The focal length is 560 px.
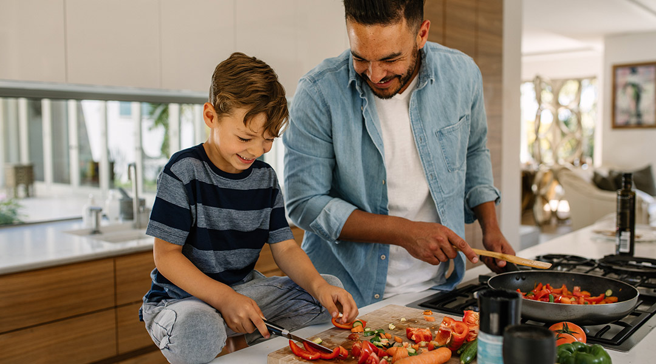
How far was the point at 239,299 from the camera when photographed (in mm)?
1148

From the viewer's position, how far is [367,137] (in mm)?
1651

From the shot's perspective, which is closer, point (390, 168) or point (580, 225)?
point (390, 168)

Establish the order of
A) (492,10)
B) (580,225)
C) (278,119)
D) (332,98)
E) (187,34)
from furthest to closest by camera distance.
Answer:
(580,225), (492,10), (187,34), (332,98), (278,119)

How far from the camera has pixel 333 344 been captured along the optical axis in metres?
1.12

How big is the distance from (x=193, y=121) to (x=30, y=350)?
6.38 feet

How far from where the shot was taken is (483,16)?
171 inches

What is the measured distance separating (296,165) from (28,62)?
1455 millimetres

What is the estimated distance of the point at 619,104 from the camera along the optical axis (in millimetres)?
8586

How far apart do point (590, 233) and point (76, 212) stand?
2.84 metres

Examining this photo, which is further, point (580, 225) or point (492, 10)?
point (580, 225)

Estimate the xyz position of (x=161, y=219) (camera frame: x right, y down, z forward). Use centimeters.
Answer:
(-36, 8, 124)

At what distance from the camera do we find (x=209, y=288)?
1.19 metres

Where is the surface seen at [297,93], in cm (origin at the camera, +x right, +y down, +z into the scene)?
(-9, -26, 167)

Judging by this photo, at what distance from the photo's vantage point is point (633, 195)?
1.98m

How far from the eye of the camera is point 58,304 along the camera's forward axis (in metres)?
2.31

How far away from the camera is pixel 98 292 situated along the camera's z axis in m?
2.43

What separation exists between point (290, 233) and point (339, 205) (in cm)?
17

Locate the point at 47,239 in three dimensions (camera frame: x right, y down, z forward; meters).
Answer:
(-1.35, 0.28, 2.71)

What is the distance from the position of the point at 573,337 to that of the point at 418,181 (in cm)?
72

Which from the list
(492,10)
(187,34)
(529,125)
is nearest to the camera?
(187,34)

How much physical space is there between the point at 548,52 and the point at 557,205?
3309mm

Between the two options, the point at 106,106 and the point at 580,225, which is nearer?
the point at 106,106
